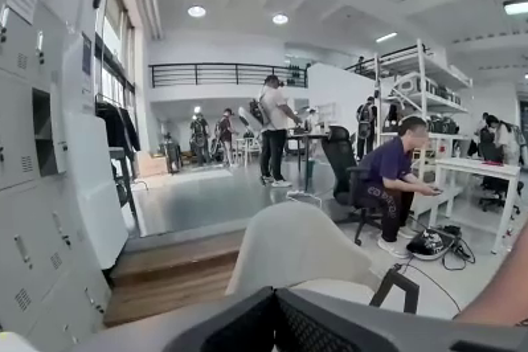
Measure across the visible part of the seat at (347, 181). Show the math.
Physical size ≈ 98.9 cm
Endpoints: (328, 134), (365, 224)
Size in the image = √((365 − 328)² + (224 − 134)²) = 97 px
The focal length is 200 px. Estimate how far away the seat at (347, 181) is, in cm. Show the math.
Distance from the camera = focal length × physical size / size in the image = 200 × 98.9 / 97 = 203.9 cm
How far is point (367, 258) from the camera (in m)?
0.550
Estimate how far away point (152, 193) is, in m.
2.885
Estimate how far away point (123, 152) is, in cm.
191.1
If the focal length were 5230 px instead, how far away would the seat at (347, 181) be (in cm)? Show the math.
Distance from the camera = focal length × physical size / size in the image = 5230 × 98.9 / 97 = 5332.4 cm
